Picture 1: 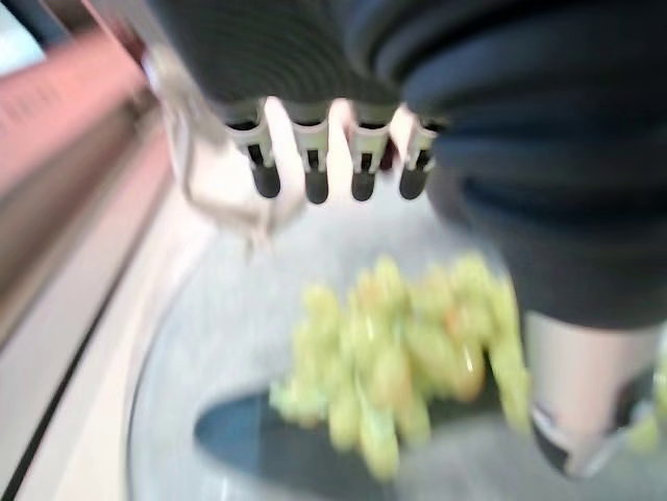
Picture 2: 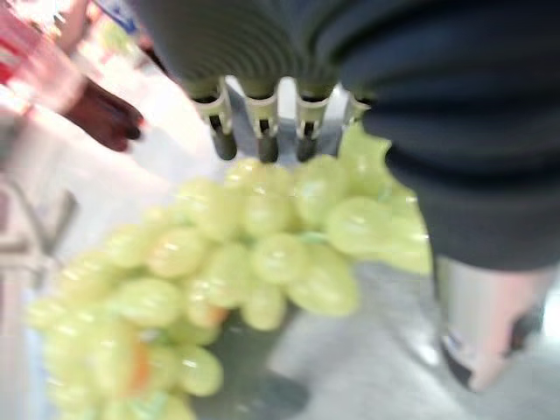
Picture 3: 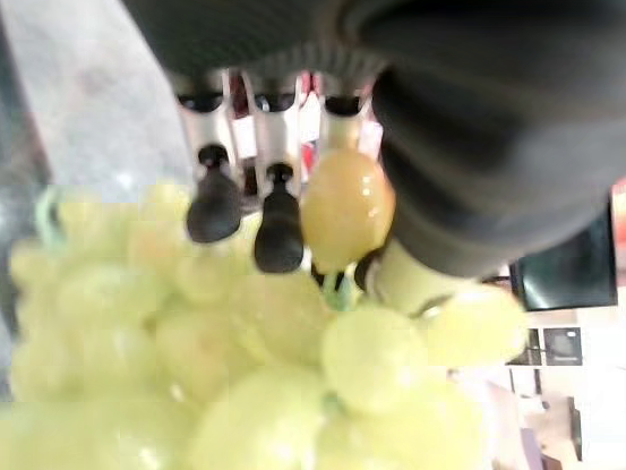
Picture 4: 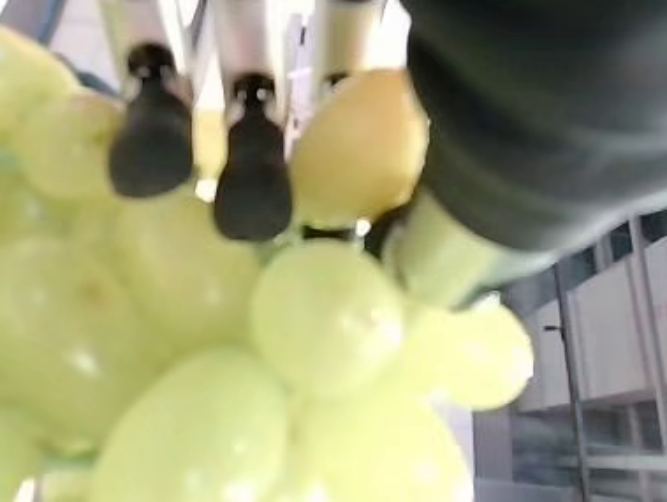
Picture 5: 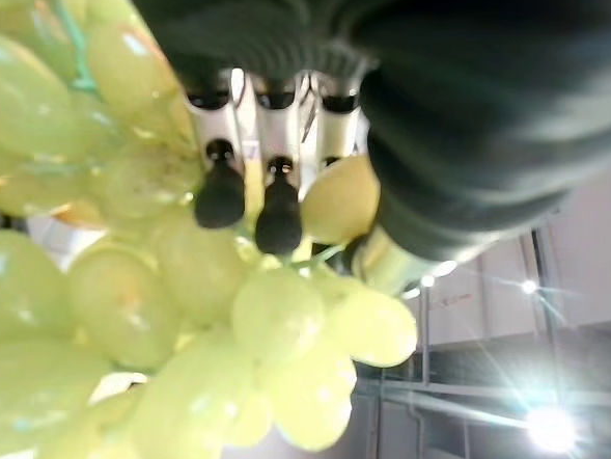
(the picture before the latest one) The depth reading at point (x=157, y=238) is 98 mm.
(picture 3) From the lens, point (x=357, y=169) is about 120 mm away.
